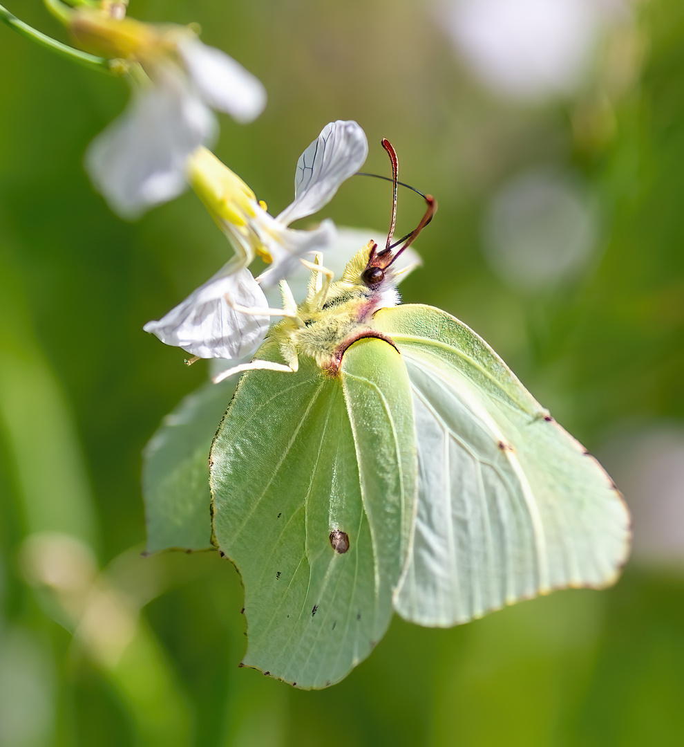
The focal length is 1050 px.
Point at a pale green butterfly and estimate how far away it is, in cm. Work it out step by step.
Pixel: (392, 477)
Edge pixels: (157, 436), (627, 530)
Apparent size = √((627 - 157)² + (530 - 436)²) = 479 px
True size ≈ 4.3 cm
Depth = focal length · true size / apparent size = 1050 · 4.3 / 479 = 9.4 cm
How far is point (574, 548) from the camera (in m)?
0.09
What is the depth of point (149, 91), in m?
0.07
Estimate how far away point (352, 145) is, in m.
0.08
